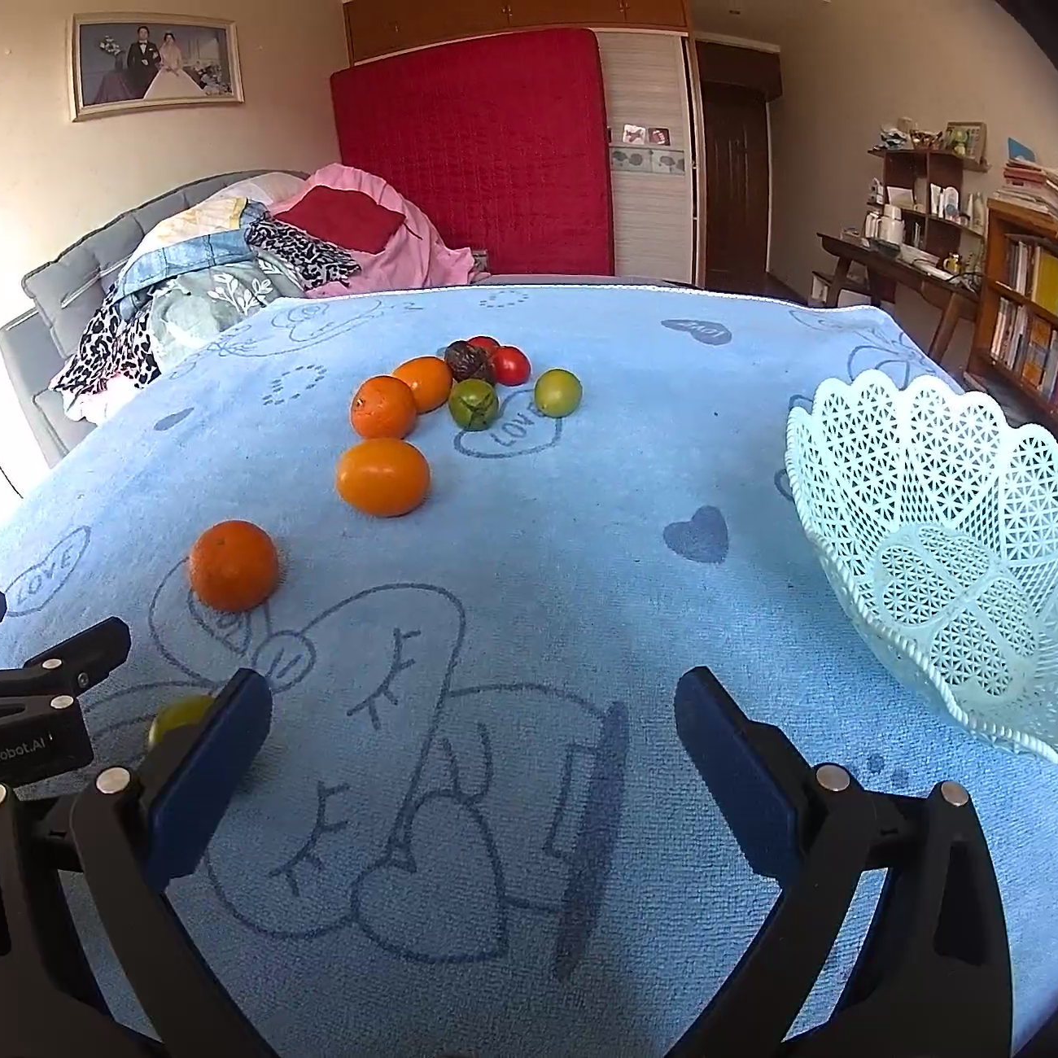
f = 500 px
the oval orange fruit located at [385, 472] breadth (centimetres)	4.3
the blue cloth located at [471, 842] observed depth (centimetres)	12.3
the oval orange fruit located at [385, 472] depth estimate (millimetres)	218
